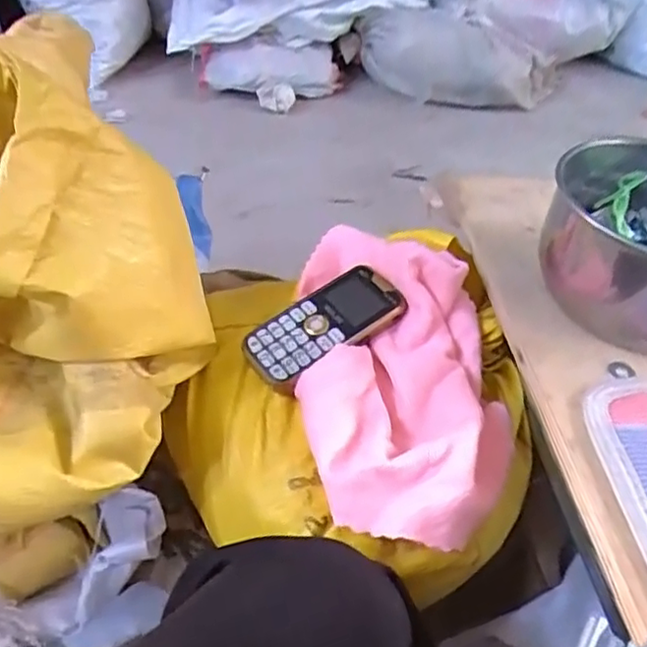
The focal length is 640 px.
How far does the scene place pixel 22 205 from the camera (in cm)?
37.0

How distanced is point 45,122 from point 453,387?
0.322 meters

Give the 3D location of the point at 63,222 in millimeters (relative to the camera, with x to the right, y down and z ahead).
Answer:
(-160, -62, 390)

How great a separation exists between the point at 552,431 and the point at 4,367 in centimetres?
39.5

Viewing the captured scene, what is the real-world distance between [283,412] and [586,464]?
0.204 meters

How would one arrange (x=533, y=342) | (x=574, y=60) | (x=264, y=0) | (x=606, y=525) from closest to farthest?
(x=606, y=525) → (x=533, y=342) → (x=264, y=0) → (x=574, y=60)

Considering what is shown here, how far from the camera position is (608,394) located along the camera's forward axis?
16.00 inches

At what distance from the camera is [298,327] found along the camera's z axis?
0.487 m

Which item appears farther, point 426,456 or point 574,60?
point 574,60

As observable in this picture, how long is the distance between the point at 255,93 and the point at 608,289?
1.797 meters

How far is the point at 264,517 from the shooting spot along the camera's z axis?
434mm

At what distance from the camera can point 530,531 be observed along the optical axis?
493 mm

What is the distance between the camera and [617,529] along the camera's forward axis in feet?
1.114

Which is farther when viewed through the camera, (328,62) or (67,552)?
(328,62)

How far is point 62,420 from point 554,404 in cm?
32.9

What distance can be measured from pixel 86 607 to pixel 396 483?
26.9 centimetres

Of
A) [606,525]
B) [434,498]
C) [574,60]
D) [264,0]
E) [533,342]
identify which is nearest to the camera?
[606,525]

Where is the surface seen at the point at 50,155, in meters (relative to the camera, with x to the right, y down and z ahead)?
(-0.164, -0.101, 0.381)

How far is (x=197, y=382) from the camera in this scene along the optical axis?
0.489m

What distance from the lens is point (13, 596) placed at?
0.487 metres

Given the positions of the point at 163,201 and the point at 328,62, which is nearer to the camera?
the point at 163,201

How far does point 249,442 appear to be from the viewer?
0.456 meters

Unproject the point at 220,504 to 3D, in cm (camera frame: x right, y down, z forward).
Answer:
(-7.4, 13.0, 45.5)
